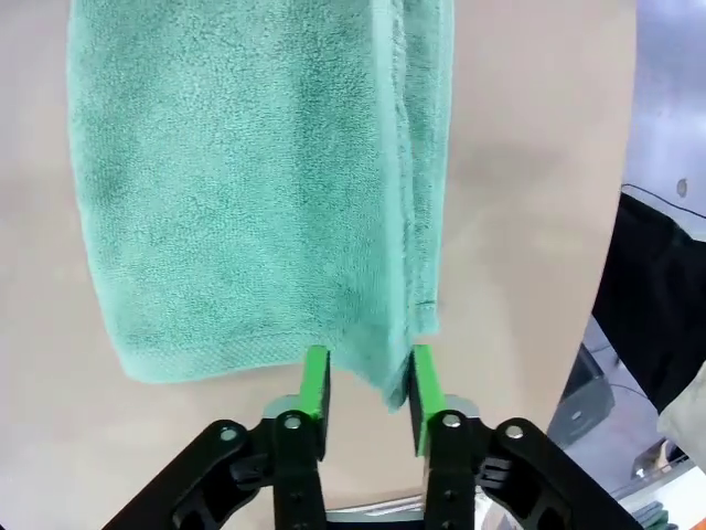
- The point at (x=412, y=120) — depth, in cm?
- 16 cm
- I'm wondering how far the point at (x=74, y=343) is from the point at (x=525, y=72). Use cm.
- 28 cm
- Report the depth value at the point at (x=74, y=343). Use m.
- 0.19 m
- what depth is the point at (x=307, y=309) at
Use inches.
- 7 in
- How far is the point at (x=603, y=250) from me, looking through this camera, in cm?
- 21 cm
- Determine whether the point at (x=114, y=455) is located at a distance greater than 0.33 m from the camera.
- No
